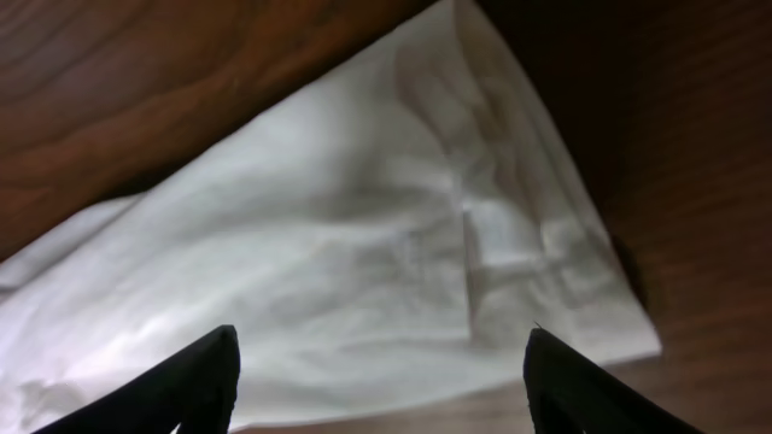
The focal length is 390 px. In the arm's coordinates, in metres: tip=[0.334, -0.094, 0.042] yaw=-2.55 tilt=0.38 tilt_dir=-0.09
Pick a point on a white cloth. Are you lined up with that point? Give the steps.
White cloth: pixel (376, 230)
Going straight down, the gripper lands at: (427, 280)
Error right in the image ≈ -0.020 m
Error up in the image ≈ 0.017 m
Image right, in the arm's axes = (cos(yaw), sin(yaw)) = (cos(-2.55), sin(-2.55)) = (-0.830, -0.558)
Image up, in the arm's axes = (-sin(yaw), cos(yaw)) = (0.558, -0.830)
Move = error right · image right + error up · image up = -0.020 · (-0.830, -0.558) + 0.017 · (0.558, -0.830) = (0.026, -0.003) m
Target = tip + move = (0.334, -0.094) + (0.026, -0.003) = (0.360, -0.097) m
Distance to move = √(0.026² + (-0.003)²) = 0.026 m
Lined up (within 0.02 m)? 0.026 ≥ 0.02, so no
